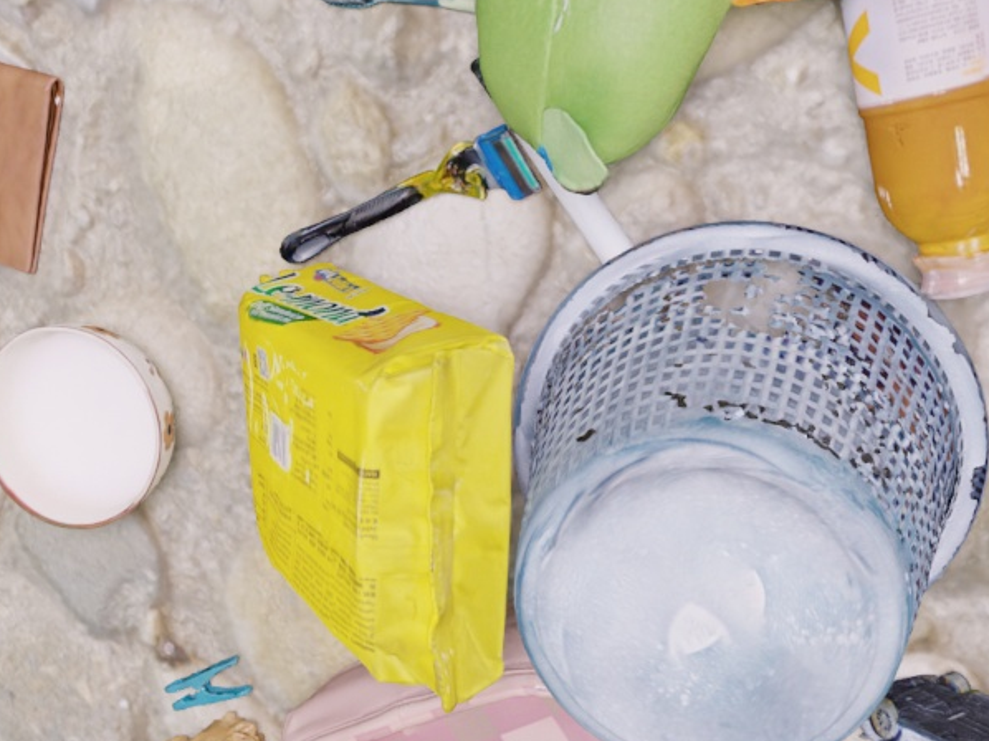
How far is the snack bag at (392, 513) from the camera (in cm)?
72.0
